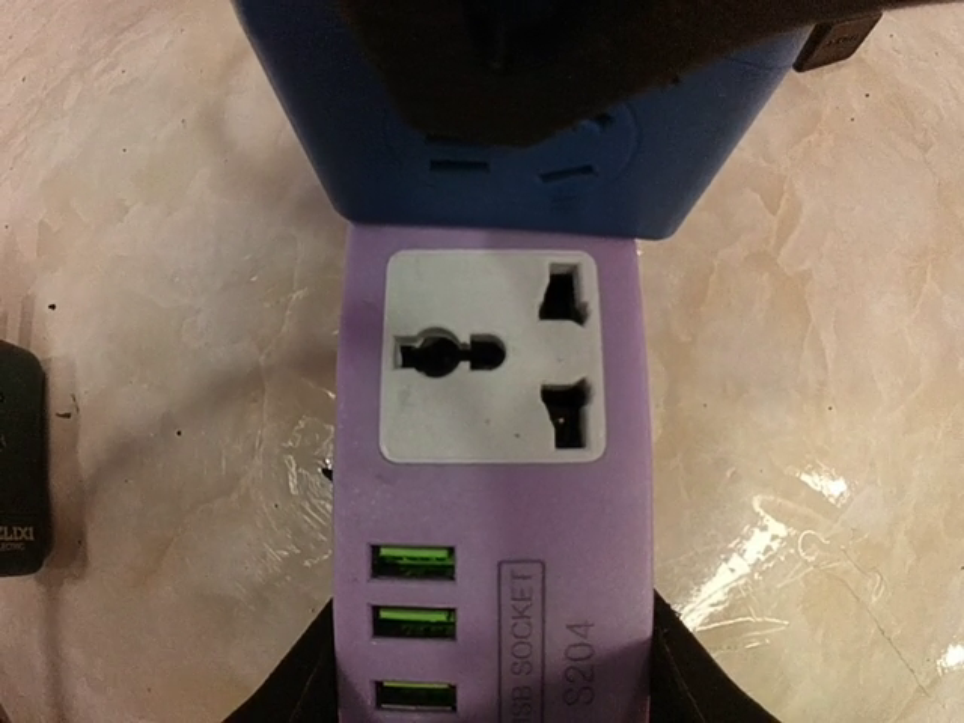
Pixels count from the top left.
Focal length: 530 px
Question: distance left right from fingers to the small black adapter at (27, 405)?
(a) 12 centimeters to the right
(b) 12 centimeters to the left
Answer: (b) 12 centimeters to the left

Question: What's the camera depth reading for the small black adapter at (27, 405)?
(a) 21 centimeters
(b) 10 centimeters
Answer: (b) 10 centimeters

